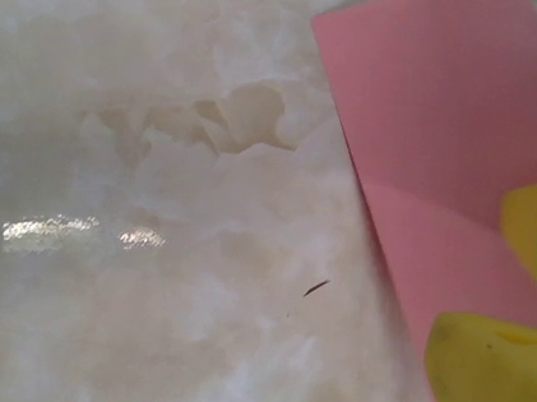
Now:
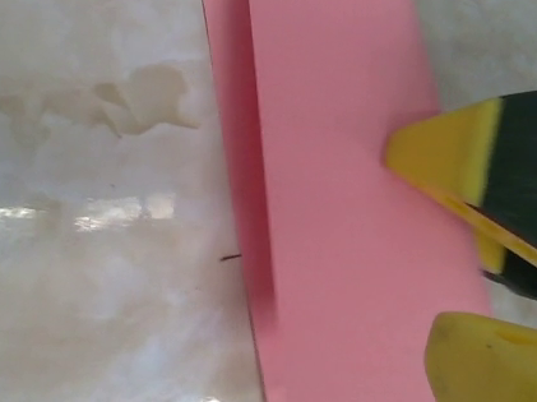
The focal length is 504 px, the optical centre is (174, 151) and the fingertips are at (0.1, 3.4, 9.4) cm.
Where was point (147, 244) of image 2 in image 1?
[240, 265]
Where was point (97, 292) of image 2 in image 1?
[191, 312]
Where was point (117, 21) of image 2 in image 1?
[220, 39]
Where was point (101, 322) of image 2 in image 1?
[193, 342]
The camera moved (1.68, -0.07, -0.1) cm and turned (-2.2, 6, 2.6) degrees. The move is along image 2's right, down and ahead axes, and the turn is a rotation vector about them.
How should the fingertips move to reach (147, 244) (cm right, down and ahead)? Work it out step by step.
Same point in image 1: (240, 265)
Lens distortion: small
With the camera's turn undone = (240, 265) rotated by (2.2, -6, -2.6) degrees = (191, 242)
Disparity in x = 191 − 147 = 44 px
Pixels from centre = 191 − 174 = 17 px
Depth = (focal length × move right − pixels from centre × move ahead) / disparity = (504 × 1.68 − 17 × (-0.1)) / 44 = (846.72 − (-1.7)) / 44 = 848.42 / 44 = 19.3 cm
Right of the camera = (x − centre x) × depth / focal length = (147 − 174) × 19.3 / 504 = -1.0 cm
Down from the camera = (y − centre y) × depth / focal length = (244 − 151) × 19.3 / 504 = 3.6 cm
Offset = (right, down, depth) − fingertips = (-1.0, 3.6, 19.3) − (0.1, 3.4, 9.4) = (-1.1, 0.2, 9.9) cm
If I closed now, would that point be between the fingertips? no
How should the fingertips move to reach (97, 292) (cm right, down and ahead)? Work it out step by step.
Same point in image 1: (191, 312)
Lens distortion: small
With the camera's turn undone = (191, 312) rotated by (2.2, -6, -2.6) degrees = (145, 291)
Disparity in x = 145 − 97 = 48 px
Pixels from centre = 145 − 174 = -29 px
Depth = (focal length × move right − pixels from centre × move ahead) / disparity = (504 × 1.68 − (-29) × (-0.1)) / 48 = (846.72 − 2.9) / 48 = 843.82 / 48 = 17.6 cm
Right of the camera = (x − centre x) × depth / focal length = (97 − 174) × 17.6 / 504 = -2.7 cm
Down from the camera = (y − centre y) × depth / focal length = (292 − 151) × 17.6 / 504 = 4.9 cm
Offset = (right, down, depth) − fingertips = (-2.7, 4.9, 17.6) − (0.1, 3.4, 9.4) = (-2.8, 1.5, 8.2) cm
If I closed now, would that point be between the fingertips? no
